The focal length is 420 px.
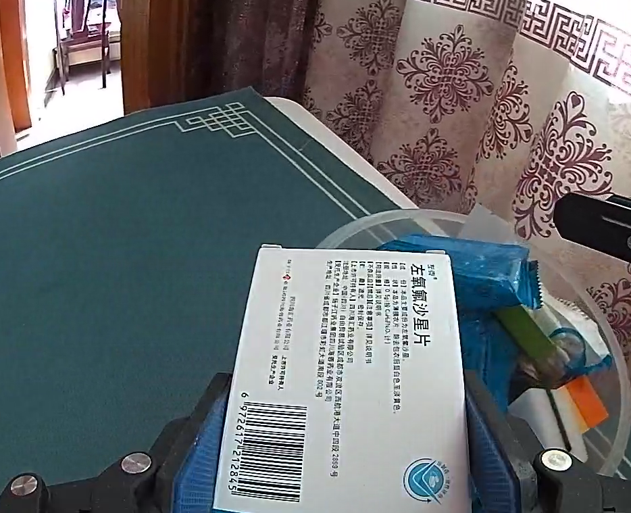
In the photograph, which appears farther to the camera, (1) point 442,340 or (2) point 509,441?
(1) point 442,340

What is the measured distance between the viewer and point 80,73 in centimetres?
257.0

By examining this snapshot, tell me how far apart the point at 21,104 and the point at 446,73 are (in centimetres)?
227.5

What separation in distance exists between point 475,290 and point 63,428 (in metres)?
0.22

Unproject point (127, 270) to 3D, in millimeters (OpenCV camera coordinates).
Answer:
(-127, 8, 260)

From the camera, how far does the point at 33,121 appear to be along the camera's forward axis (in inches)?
76.37

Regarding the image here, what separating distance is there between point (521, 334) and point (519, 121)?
11.41 inches

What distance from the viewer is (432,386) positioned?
10.2cm

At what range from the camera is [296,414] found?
3.88 inches

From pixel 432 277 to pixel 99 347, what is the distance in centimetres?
19.3

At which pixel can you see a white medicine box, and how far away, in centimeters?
(347,404), 10.0 centimeters

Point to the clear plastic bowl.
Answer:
(614, 336)

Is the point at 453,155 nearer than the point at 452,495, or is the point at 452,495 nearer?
the point at 452,495

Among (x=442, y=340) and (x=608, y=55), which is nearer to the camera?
(x=442, y=340)

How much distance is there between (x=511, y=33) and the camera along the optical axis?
44.0cm

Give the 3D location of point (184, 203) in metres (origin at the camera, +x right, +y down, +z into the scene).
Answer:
(-0.103, -0.042, 0.316)

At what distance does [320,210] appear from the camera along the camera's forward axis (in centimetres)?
33.3

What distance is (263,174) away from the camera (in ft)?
1.17

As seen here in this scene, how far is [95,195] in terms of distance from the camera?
0.31m
